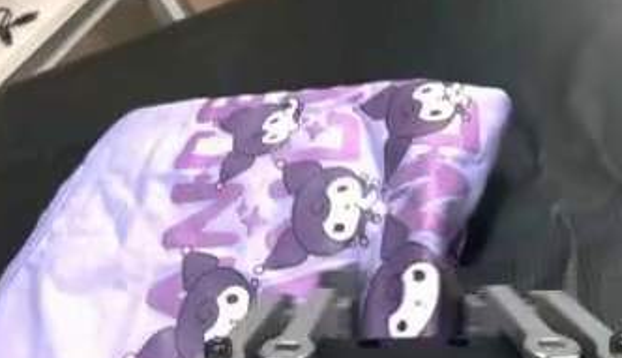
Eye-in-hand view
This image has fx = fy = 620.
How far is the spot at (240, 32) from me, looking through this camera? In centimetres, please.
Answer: 54.9 cm.
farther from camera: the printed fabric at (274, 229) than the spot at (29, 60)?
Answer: No.
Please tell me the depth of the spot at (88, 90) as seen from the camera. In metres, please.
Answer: 0.629 m.
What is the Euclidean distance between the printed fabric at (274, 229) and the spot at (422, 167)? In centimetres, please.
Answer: 6.7 cm.
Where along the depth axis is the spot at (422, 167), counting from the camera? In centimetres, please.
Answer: 23.1 cm.
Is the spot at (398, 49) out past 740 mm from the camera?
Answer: No.
